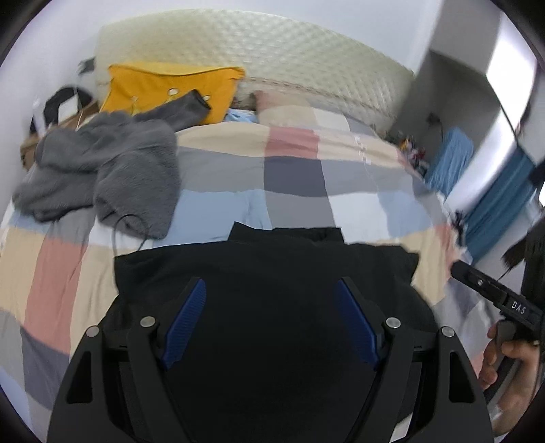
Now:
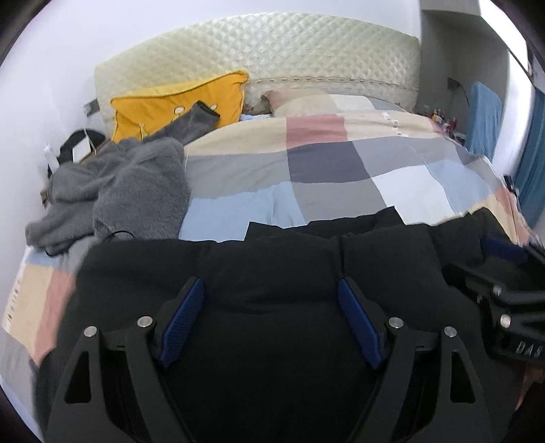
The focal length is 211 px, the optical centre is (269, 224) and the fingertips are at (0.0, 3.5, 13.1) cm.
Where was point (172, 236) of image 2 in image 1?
[167, 222]
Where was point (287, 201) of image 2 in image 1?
[260, 207]
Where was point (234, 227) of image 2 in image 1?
[217, 222]
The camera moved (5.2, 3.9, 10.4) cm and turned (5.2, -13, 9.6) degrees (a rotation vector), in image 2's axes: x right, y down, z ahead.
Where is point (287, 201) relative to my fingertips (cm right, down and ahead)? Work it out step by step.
Same point in image 1: (260, 207)
Lens distortion: small
With the camera's turn undone = (260, 207) rotated by (-5.2, 13, -9.6) degrees = (307, 224)
Disparity in y = 224 − 201 = 23 px
Pixels from centre = 224 − 224 = 0 px
Depth = (focal length × move down − pixels from centre × move ahead) ÷ disparity = (211 × 3.9 − 0 × 10.4) ÷ 23 = (822.9 − 0) ÷ 23 = 822.9 ÷ 23 = 35.8 cm
Right of the camera = (x − centre x) × depth ÷ focal length = (287 − 269) × 35.8 ÷ 211 = 3.1 cm
Down from the camera = (y − centre y) × depth ÷ focal length = (201 − 224) × 35.8 ÷ 211 = -3.9 cm
From the fingertips = (right, down, depth) − fingertips = (3.1, -3.9, 35.8) − (0.0, 3.5, 13.1) = (3.1, -7.4, 22.7) cm
Would the fingertips close on that exact spot? no
